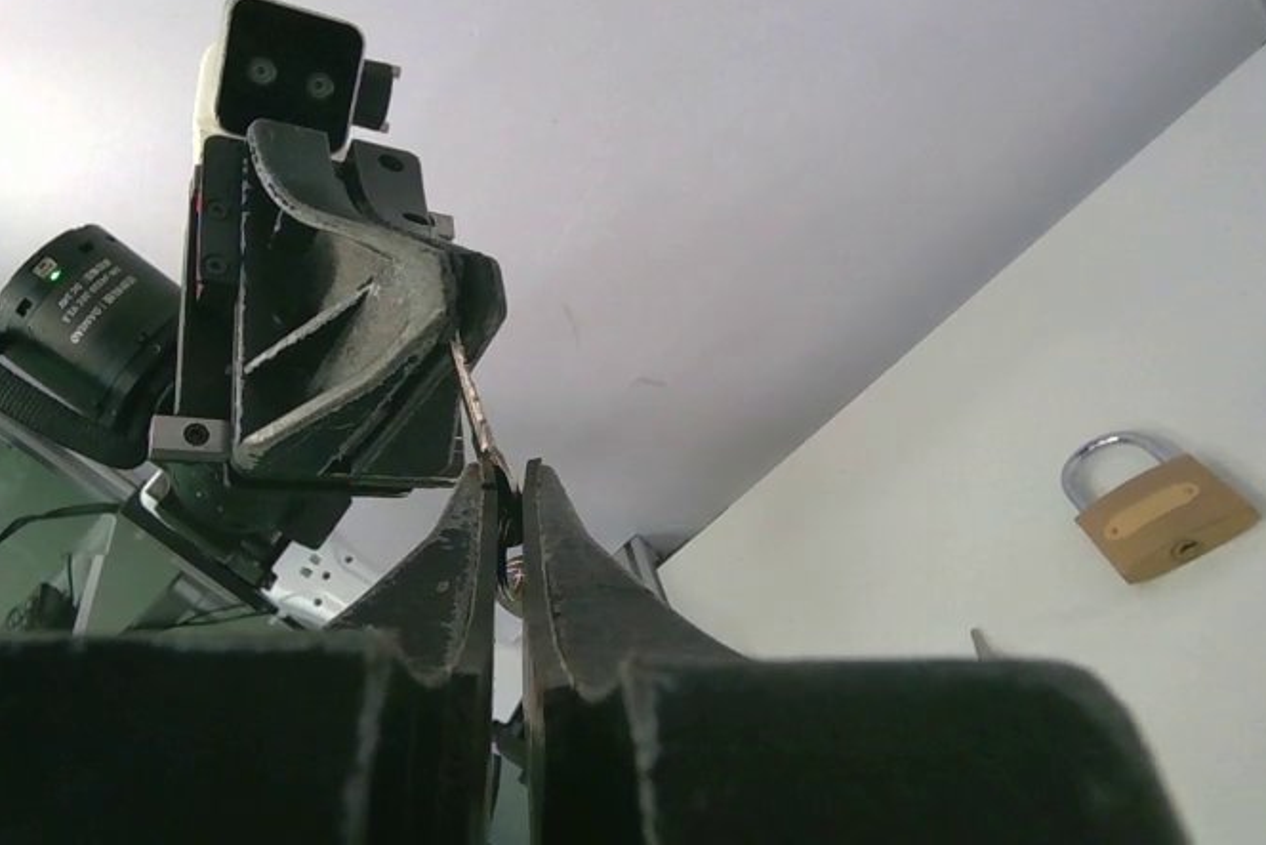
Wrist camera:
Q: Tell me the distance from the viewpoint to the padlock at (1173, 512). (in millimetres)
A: 426 millimetres.
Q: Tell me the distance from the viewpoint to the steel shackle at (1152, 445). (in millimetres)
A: 472 millimetres.
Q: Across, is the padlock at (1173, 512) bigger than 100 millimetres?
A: Nope.
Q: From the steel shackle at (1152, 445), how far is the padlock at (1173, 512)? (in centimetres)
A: 6.2 centimetres.
